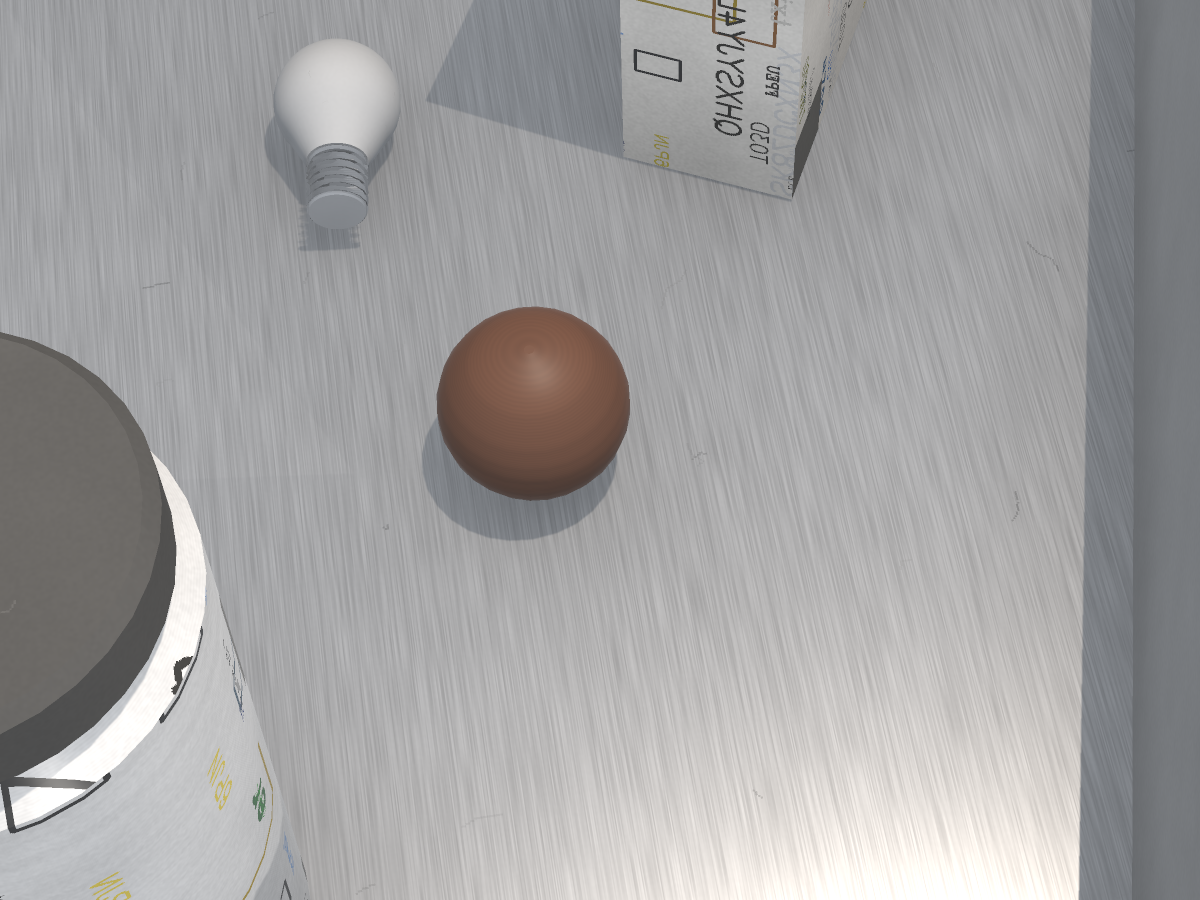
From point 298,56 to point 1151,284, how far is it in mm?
168

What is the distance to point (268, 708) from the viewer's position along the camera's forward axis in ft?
1.473

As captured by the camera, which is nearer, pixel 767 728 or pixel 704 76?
pixel 767 728

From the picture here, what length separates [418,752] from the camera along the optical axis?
0.444m

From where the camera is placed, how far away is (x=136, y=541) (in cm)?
30.7

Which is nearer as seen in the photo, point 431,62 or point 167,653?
point 167,653

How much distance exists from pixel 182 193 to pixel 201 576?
196 millimetres

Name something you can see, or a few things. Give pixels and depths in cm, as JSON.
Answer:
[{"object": "ball", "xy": [533, 403], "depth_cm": 44.3}]

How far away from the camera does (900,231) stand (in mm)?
500

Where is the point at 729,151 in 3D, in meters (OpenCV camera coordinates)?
(0.025, -0.058, 0.497)

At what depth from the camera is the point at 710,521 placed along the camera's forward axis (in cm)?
46.7

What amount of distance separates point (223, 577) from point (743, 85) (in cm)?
13.2

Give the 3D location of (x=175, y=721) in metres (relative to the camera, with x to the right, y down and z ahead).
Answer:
(-0.053, 0.034, 0.322)

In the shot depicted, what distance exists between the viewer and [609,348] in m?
0.456

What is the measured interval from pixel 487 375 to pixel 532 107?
92 mm

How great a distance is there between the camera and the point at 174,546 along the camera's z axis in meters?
0.320

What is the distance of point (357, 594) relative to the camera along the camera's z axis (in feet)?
1.511
